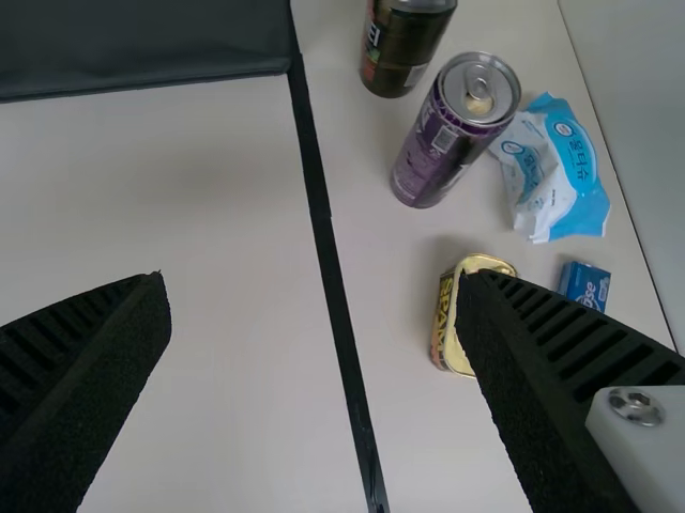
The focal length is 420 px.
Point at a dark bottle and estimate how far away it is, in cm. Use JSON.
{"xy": [405, 29], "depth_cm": 33.6}
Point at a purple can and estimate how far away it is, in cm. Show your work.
Pixel: (474, 95)
Edges: (420, 115), (486, 148)
Size in pixels = √((486 - 420)² + (148 - 115)²) = 74 px
Physical size ≈ 5.1 cm
Distance from the camera = focal length · physical size / size in pixels = 420 · 5.1 / 74 = 28.9 cm
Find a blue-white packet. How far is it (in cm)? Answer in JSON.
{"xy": [543, 150], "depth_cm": 36.3}
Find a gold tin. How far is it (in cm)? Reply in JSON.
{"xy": [447, 355], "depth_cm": 32.9}
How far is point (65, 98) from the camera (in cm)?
40.0
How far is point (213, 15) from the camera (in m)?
0.35
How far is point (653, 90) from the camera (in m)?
0.38
